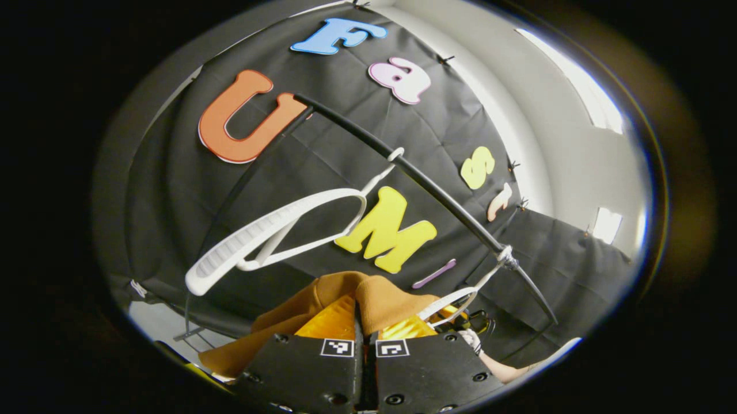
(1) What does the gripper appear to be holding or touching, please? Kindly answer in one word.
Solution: Fabric
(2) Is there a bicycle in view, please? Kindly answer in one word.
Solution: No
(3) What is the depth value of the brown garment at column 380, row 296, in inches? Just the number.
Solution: 4.5
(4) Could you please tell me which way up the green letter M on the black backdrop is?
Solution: The letter M on the backdrop is actually yellow, and it is roughly upright with a slight tilt.
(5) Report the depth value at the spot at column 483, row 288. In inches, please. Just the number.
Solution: 33.8
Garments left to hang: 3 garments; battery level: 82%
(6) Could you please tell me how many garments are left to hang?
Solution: There are 3 garments left to hang.
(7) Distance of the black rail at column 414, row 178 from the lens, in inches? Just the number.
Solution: 9.0
